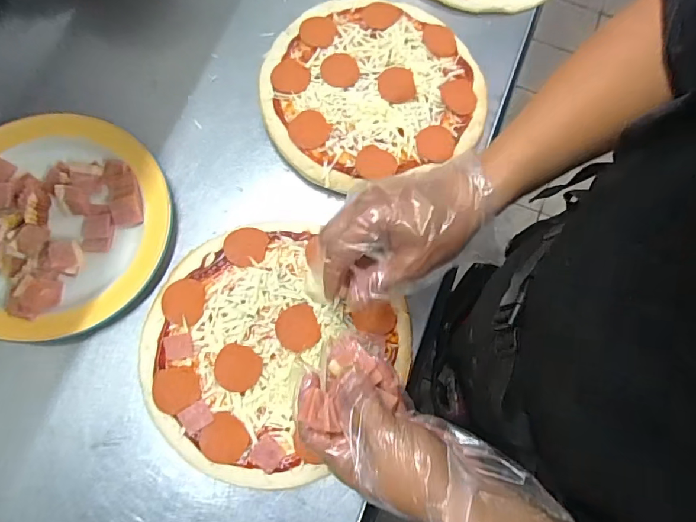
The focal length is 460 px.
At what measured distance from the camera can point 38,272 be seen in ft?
1.545

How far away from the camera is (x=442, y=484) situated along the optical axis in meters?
0.291

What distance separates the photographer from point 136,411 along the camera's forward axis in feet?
1.517

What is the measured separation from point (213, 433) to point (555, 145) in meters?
0.387

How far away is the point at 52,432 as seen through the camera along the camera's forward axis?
456 mm

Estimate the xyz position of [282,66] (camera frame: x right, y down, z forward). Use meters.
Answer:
(-0.076, -0.226, 0.541)

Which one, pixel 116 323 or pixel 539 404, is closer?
pixel 539 404

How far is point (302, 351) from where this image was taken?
454mm

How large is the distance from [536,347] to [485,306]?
9.3cm

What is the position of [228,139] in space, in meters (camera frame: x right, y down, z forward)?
(-0.137, -0.140, 0.540)

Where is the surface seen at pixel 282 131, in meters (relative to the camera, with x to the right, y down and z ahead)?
(-0.073, -0.144, 0.519)

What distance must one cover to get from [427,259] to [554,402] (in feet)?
0.418

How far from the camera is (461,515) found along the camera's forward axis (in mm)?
282

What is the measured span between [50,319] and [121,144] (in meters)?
0.198

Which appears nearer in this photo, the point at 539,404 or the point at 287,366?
the point at 539,404

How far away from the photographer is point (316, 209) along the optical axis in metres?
0.530

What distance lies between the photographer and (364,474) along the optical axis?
30.9 cm

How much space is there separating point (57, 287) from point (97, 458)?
175 mm

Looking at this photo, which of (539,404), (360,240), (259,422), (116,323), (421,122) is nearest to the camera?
(539,404)

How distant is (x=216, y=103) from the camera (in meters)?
0.551

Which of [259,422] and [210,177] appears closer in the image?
[259,422]

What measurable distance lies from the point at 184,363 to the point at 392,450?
0.243 metres

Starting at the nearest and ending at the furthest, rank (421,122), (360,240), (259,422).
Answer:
(360,240), (259,422), (421,122)
